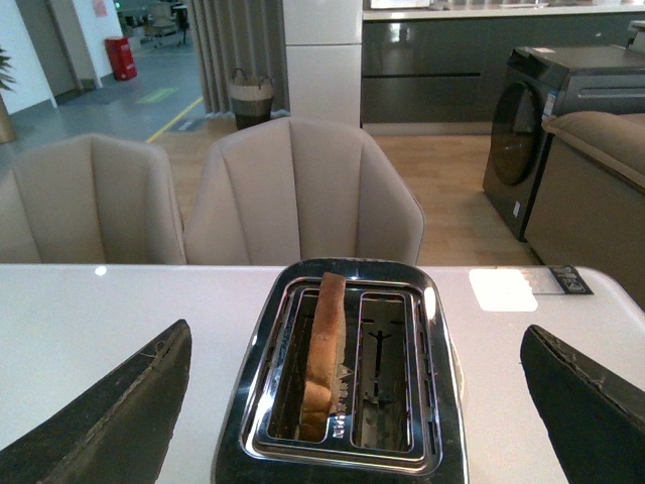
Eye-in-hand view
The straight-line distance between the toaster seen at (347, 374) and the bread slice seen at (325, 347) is 2.9 centimeters.
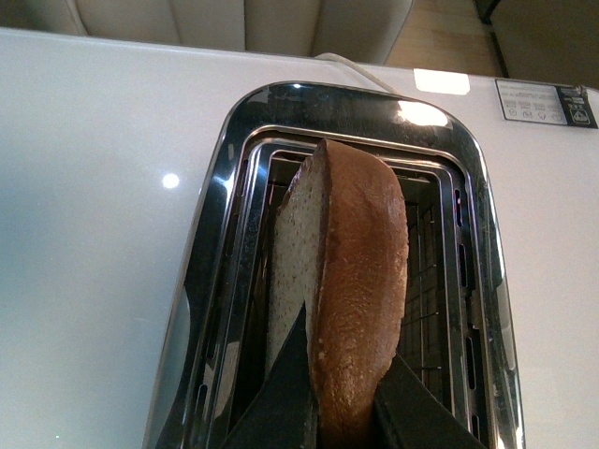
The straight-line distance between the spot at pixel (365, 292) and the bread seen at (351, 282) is 0.3 centimeters.
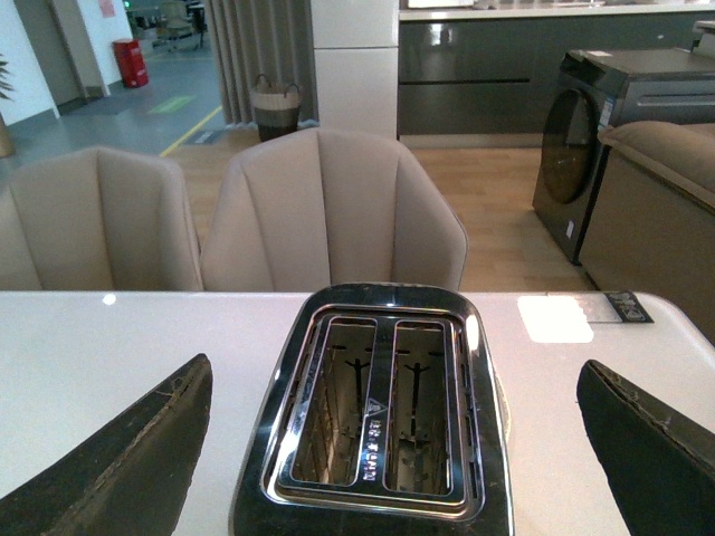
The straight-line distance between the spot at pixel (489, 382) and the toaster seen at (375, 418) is 8.2 centimeters.
